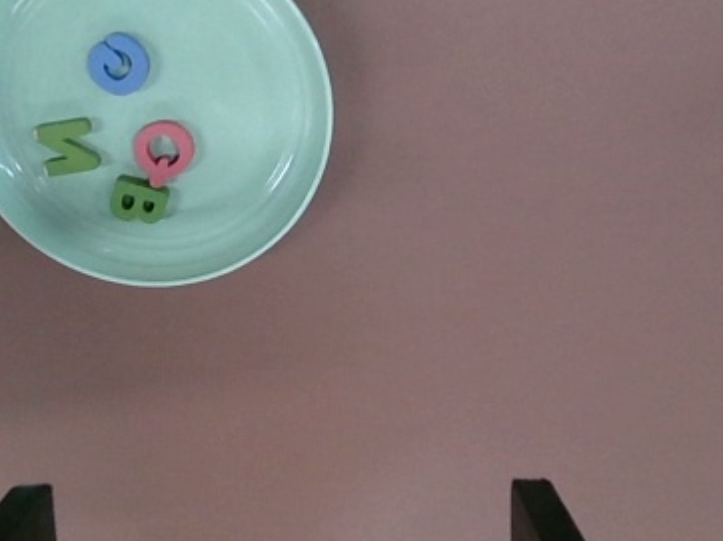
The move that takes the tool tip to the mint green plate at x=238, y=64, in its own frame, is four centimetres left, eleven centimetres up and twenty-seven centimetres forward.
